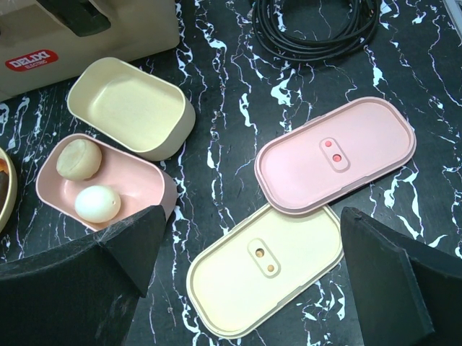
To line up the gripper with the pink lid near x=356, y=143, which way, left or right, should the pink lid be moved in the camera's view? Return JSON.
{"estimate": "left"}
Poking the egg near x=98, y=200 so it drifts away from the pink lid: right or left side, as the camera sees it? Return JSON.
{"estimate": "right"}
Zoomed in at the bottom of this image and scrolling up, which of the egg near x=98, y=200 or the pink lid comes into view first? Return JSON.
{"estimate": "the egg"}
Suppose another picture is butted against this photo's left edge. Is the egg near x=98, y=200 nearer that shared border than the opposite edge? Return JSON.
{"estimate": "yes"}
